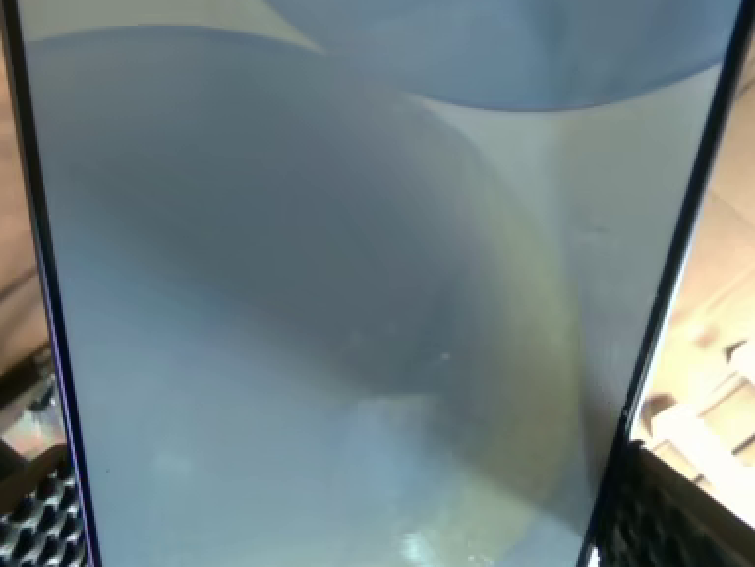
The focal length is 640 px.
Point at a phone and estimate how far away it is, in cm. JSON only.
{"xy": [372, 99], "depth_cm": 6.6}
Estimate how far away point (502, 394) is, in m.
0.080
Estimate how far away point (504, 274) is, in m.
0.074
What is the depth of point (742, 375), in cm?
93.2
